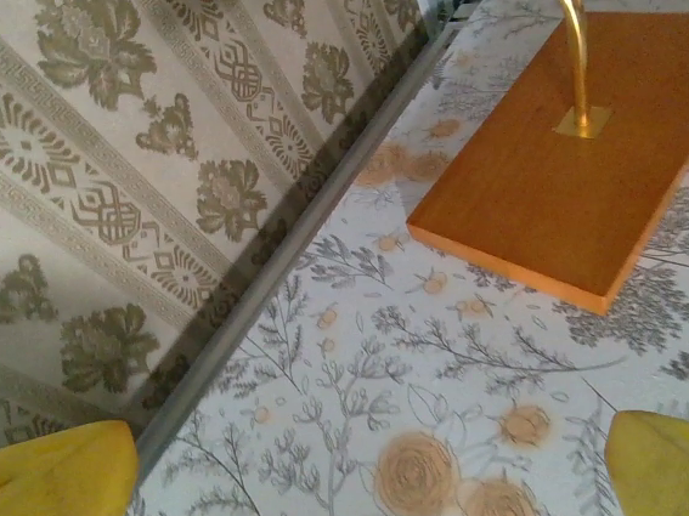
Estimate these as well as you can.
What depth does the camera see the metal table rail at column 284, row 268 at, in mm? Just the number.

333

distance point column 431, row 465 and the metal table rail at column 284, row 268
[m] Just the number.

0.169

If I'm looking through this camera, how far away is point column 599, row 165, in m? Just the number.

0.251

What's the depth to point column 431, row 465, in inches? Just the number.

8.4

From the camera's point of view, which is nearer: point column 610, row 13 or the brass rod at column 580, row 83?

brass rod at column 580, row 83

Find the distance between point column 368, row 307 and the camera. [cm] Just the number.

28.0

